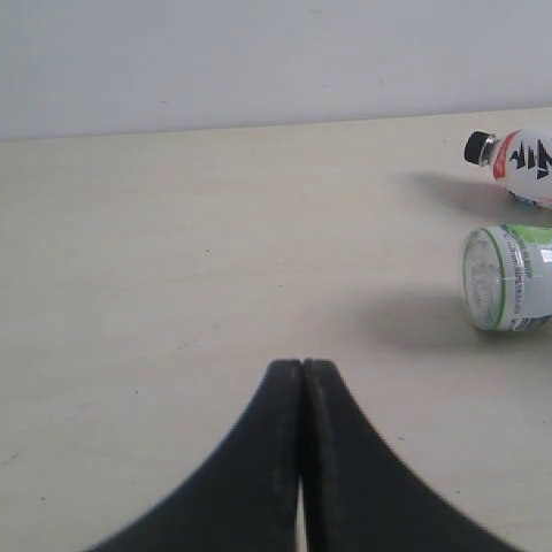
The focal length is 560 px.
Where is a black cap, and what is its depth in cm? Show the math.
Location: (476, 143)
Edge pixels: (469, 161), (482, 131)
Size in pixels = sqrt((482 - 469)**2 + (161 - 131)**2) = 33 px
Physical size ~ 3.0 cm
Depth = focal length * physical size / size in pixels = 560 * 3.0 / 33 = 50.9 cm
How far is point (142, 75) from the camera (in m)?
0.61
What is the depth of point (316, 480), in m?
0.08
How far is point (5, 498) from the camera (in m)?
0.28
